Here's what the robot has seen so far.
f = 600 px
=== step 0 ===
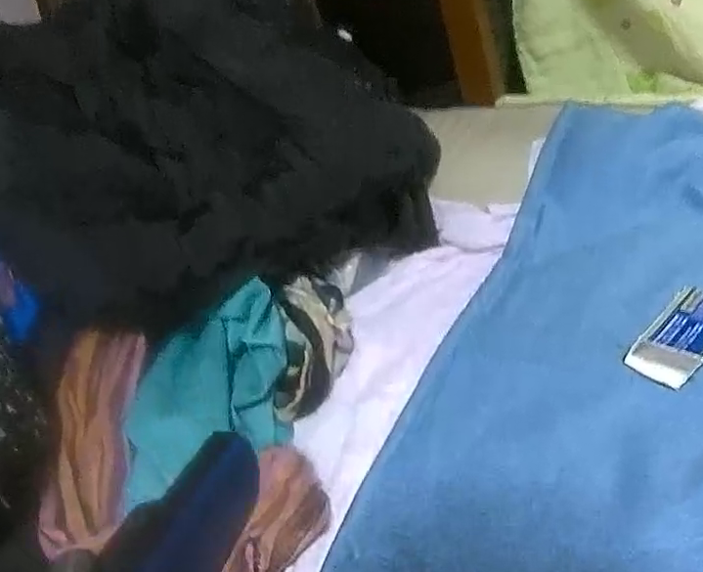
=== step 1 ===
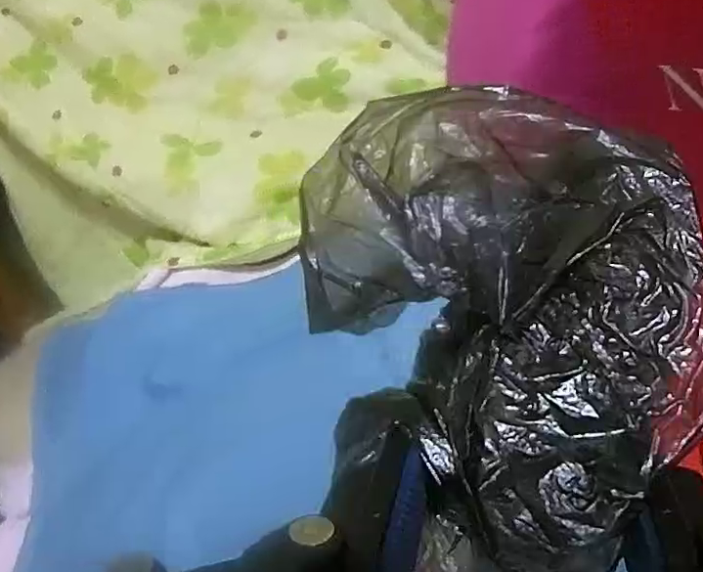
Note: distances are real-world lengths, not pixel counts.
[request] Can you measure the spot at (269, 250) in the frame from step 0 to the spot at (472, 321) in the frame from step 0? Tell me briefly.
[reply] Straight line: 8.8 inches.
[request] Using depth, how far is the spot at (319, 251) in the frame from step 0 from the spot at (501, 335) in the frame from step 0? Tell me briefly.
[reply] That's roughly 9.6 inches.
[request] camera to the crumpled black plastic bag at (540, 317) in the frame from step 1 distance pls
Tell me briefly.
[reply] Approximately 3.7 inches.
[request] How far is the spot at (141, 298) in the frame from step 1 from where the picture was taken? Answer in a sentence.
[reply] The spot at (141, 298) in the frame from step 1 sits about 30.8 inches away.
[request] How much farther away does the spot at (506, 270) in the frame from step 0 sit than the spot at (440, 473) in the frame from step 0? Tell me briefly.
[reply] Something like 8.4 inches.
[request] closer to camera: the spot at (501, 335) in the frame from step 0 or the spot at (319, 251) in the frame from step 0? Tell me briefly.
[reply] the spot at (501, 335) in the frame from step 0
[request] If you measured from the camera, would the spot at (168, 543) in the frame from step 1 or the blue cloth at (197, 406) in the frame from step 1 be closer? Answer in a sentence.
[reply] The spot at (168, 543) in the frame from step 1 is closer to the camera.
